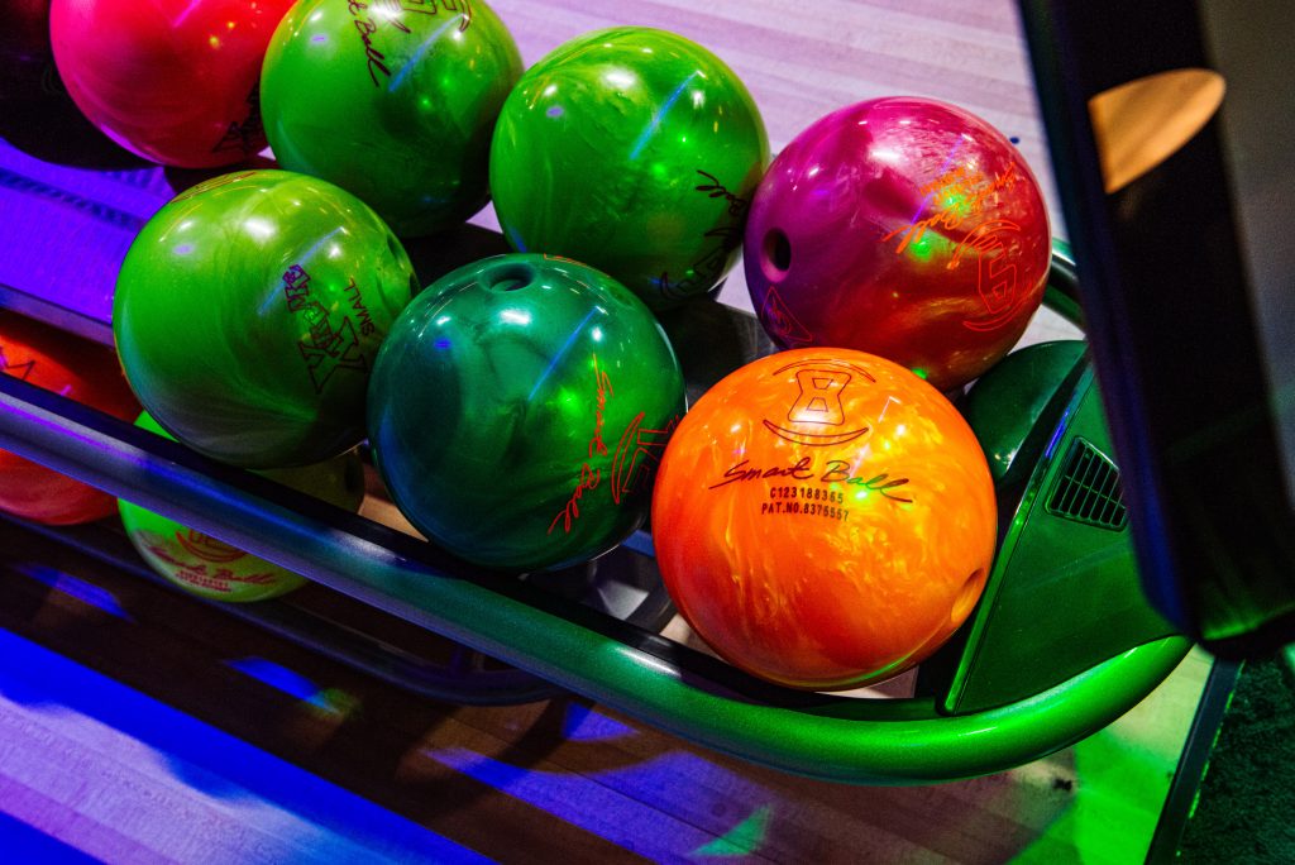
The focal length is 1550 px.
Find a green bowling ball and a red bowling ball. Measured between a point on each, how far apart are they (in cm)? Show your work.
Green bowling ball: at (525, 412), depth ≈ 101.6 cm
Red bowling ball: at (901, 239), depth ≈ 107.0 cm
Difference in the image plane ≈ 28.1 cm
Depth difference = 107.0 - 101.6 = 5.4 cm
Distance = sqrt(difference in the image plane^2 + depth difference^2) = sqrt(28.1^2 + 5.4^2) = 28.6 cm
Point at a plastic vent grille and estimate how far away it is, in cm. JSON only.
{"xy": [1089, 490], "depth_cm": 107.5}
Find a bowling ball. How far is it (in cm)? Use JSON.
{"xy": [822, 520], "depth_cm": 95.0}
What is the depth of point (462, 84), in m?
1.218
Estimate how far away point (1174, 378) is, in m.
0.680
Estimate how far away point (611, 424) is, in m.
1.039
